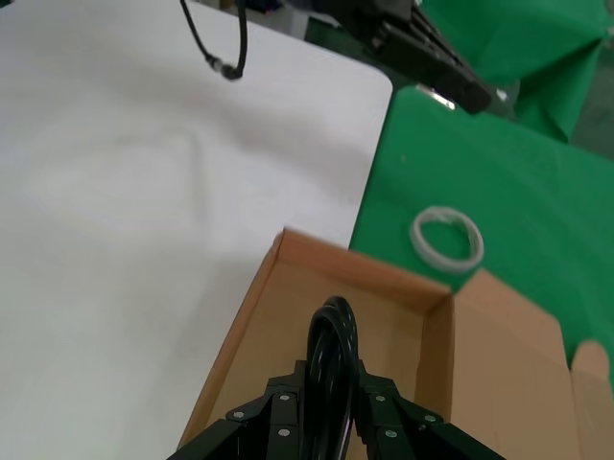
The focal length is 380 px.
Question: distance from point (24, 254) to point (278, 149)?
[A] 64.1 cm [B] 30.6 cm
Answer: B

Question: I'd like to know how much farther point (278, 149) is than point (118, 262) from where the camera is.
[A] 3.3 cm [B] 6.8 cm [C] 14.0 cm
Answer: C

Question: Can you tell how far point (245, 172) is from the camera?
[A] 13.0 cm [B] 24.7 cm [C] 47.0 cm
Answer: C

